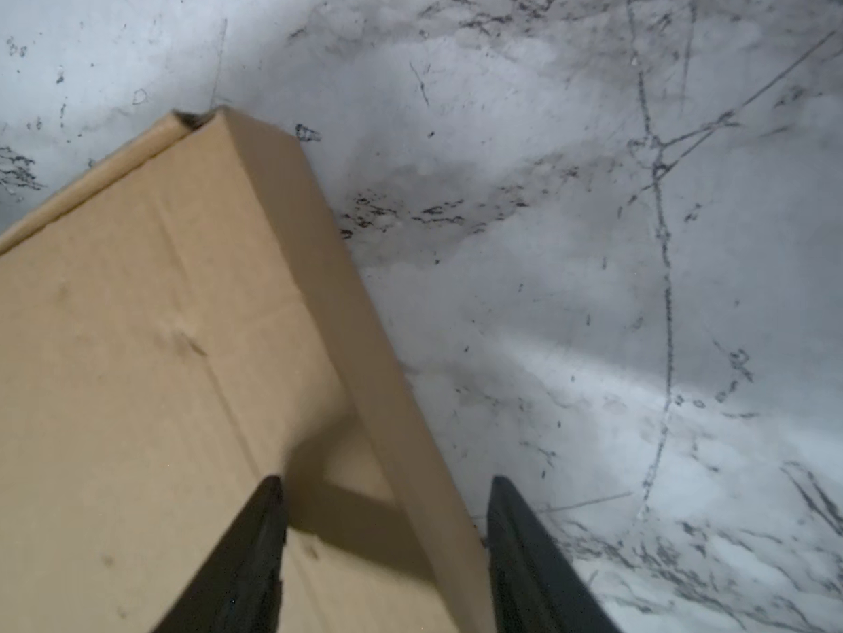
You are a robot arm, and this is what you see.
Sideways adjustment for the cardboard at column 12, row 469 in inches?
=> Close to 3.9 in to the left.
Camera distance of the cardboard in inches?
=> Close to 4.6 in.
